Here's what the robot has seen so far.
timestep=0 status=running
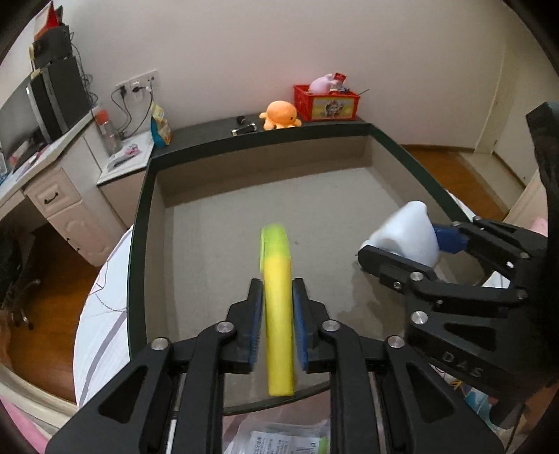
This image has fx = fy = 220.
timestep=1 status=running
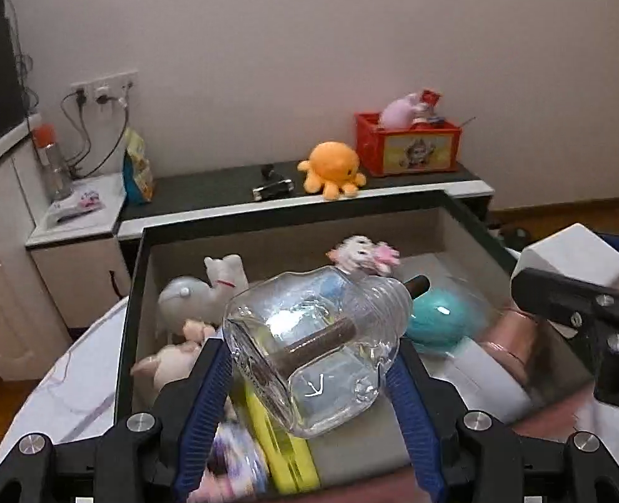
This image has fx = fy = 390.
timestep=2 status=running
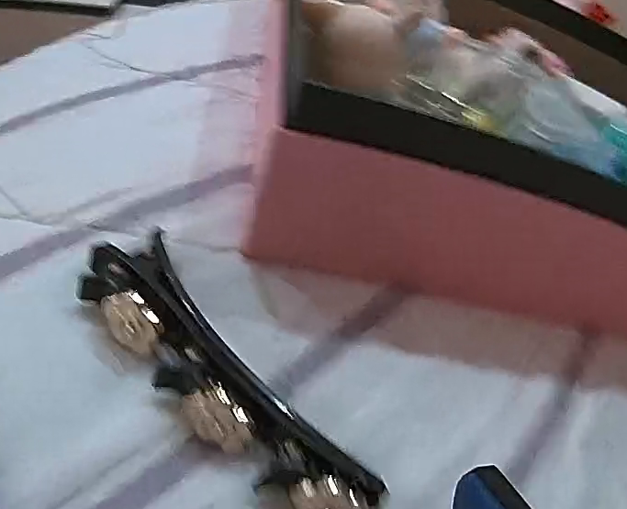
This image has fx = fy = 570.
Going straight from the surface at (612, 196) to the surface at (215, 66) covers 6.7 inches.
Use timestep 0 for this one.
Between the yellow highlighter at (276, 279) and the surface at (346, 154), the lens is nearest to the yellow highlighter at (276, 279).
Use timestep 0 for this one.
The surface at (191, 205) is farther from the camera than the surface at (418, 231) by 4.3 inches.
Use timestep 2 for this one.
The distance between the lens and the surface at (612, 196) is 6.0 inches.
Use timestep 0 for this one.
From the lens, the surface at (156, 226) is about 7.0 inches away.
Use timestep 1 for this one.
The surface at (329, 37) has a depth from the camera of 44.9 inches.
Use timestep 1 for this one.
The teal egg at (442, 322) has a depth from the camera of 9.9 inches.
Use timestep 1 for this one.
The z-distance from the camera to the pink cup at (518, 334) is 8.6 inches.
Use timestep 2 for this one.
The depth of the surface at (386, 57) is 8.0 inches.
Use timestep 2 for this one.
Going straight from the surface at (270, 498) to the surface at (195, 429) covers 0.9 inches.
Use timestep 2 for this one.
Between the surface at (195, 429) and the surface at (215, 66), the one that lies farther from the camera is the surface at (215, 66).
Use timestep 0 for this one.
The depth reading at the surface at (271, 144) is 9.0 inches.
